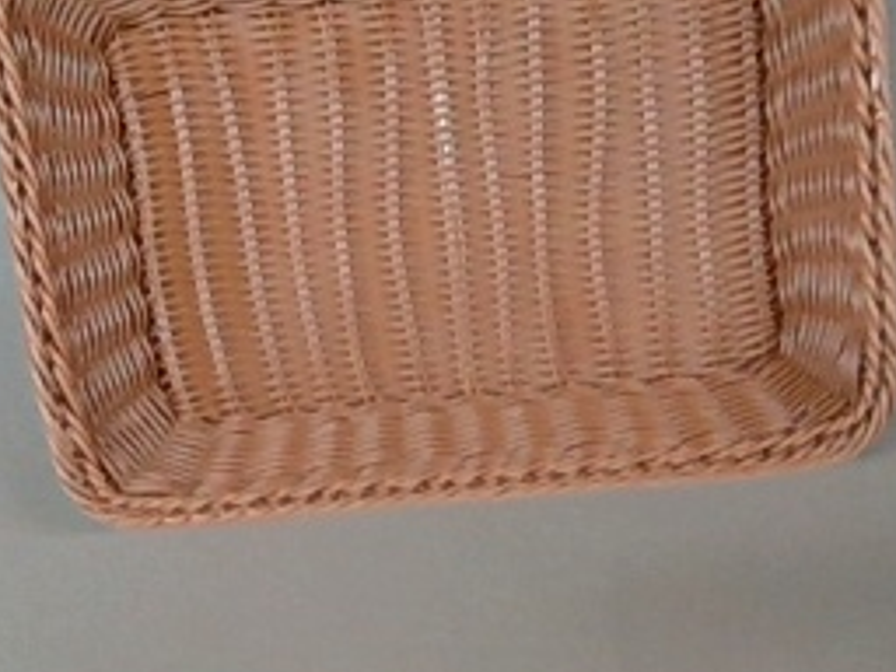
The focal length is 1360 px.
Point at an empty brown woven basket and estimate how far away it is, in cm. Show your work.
Position in the image: (442, 474)
Opposite edges: (8, 223), (889, 135)
Apparent size = √((889 - 8)² + (223 - 135)²) = 885 px
Real size ≈ 34.7 cm
Depth = focal length · real size / apparent size = 1360 · 34.7 / 885 = 53.3 cm
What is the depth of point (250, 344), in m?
0.604
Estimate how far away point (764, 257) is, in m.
0.593
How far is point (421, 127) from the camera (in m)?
0.584
